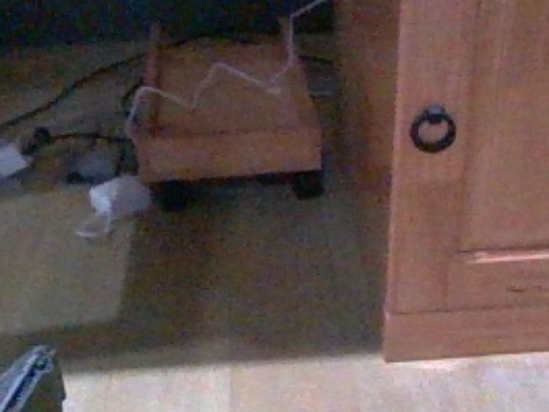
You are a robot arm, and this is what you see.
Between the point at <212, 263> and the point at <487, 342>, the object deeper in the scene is the point at <212, 263>.
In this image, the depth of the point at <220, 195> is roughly 48.6 inches.
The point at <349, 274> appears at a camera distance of 41.1 inches.
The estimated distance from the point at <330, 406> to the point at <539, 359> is 9.3 inches.
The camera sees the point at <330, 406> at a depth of 33.5 inches.
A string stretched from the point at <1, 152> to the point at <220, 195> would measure 15.5 inches.
